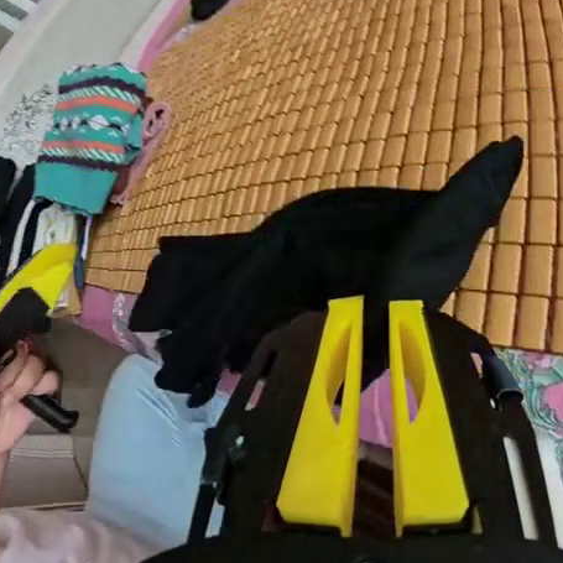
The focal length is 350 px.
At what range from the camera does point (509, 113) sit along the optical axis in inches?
8.37

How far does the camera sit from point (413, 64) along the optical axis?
29.8cm

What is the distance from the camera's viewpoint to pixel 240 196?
41.4 centimetres

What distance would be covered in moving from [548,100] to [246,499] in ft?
1.003

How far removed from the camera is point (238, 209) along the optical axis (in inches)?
16.12

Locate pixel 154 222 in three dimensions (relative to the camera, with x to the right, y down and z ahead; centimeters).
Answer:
(-20.9, -9.5, 55.5)

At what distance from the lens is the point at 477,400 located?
6.7 cm

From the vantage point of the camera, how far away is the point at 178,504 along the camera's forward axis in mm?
352

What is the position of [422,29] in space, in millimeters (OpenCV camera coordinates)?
(137, -285, 306)

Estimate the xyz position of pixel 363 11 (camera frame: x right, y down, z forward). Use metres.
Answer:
(0.087, -0.368, 0.384)

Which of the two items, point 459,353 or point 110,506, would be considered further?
point 110,506

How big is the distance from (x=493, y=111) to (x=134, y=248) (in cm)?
55.7

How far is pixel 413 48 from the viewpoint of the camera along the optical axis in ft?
1.002

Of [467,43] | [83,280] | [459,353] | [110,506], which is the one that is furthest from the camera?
[83,280]

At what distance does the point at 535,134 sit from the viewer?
0.636ft

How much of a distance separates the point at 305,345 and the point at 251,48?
61.7 cm

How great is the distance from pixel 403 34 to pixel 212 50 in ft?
1.649

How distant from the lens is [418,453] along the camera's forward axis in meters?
0.061

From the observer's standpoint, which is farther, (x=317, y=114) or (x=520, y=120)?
(x=317, y=114)

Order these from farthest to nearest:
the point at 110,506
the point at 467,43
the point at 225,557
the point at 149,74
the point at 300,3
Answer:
1. the point at 149,74
2. the point at 300,3
3. the point at 110,506
4. the point at 467,43
5. the point at 225,557

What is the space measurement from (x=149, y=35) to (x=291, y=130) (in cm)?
112.7

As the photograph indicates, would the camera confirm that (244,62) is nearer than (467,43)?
No

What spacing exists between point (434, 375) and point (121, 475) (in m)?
0.414
